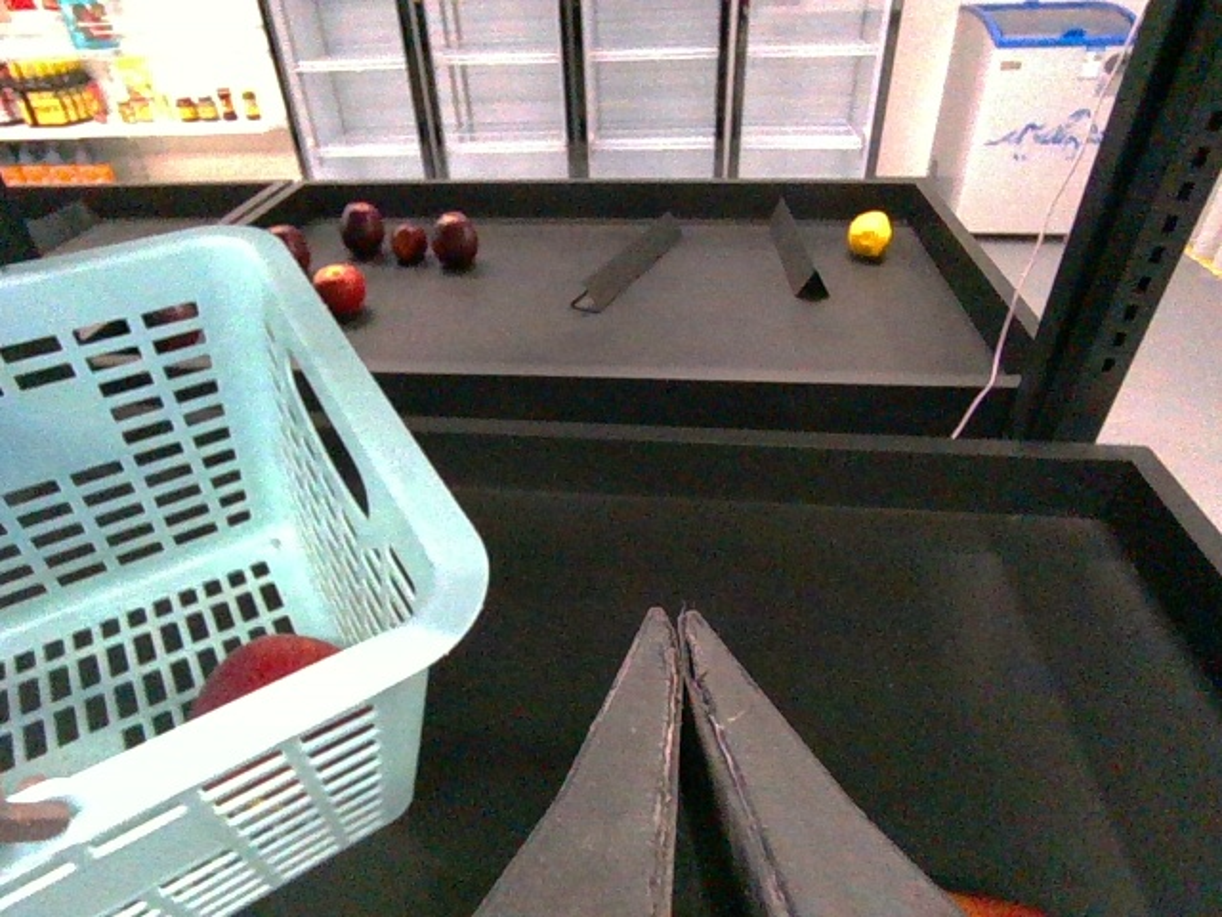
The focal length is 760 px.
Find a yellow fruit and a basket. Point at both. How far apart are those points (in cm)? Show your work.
Yellow fruit: pixel (869, 234), depth ≈ 118.8 cm
Basket: pixel (231, 383), depth ≈ 41.4 cm
Difference across the image ≈ 69.1 cm
Depth difference = 118.8 − 41.4 = 77.4 cm
Straight-line distance = √(difference across the image² + depth difference²) = √(69.1² + 77.4²) = 103.8 cm
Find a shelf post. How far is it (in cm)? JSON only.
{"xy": [1127, 213], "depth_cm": 59.1}
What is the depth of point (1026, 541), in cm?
67.3
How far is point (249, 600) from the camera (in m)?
0.464
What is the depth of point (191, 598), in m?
0.461
